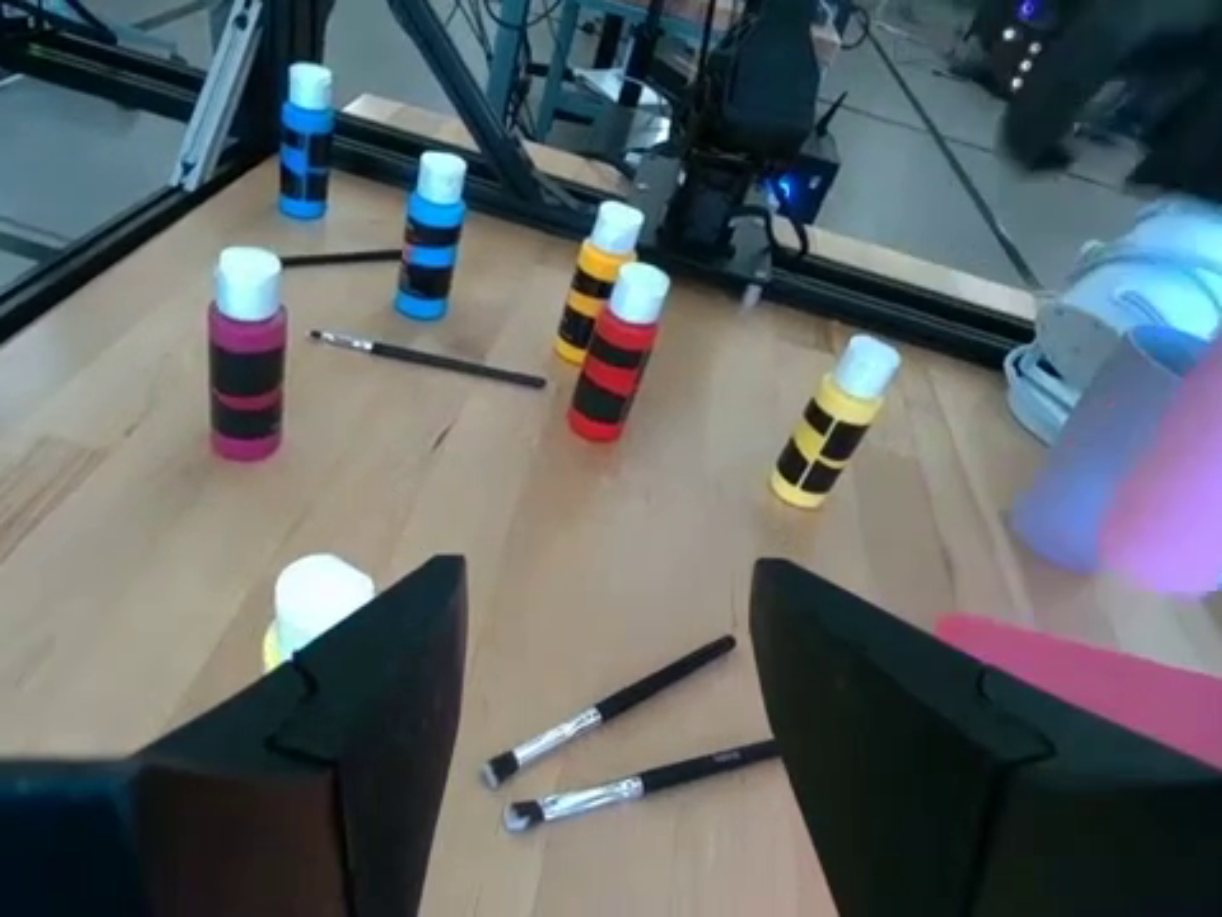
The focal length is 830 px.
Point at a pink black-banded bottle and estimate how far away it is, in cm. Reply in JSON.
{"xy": [248, 314], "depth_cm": 35.3}
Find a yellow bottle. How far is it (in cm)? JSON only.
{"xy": [846, 398], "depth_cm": 42.4}
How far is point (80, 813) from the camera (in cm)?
3.4
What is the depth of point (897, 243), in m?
3.14
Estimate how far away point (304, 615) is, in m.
0.23
